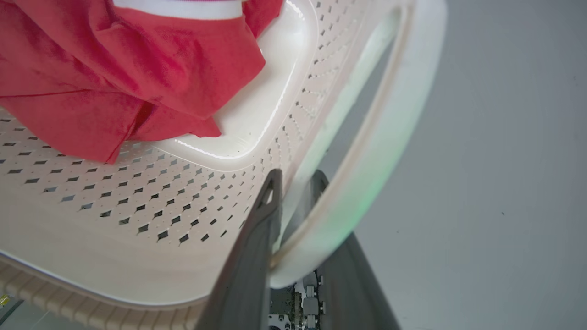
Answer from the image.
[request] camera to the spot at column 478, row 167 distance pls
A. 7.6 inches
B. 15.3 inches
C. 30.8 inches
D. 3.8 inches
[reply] B.
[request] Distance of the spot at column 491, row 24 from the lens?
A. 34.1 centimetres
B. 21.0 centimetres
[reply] A.
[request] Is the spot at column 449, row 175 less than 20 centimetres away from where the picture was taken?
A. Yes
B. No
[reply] B.
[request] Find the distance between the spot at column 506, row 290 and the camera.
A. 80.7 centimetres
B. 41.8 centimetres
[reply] B.
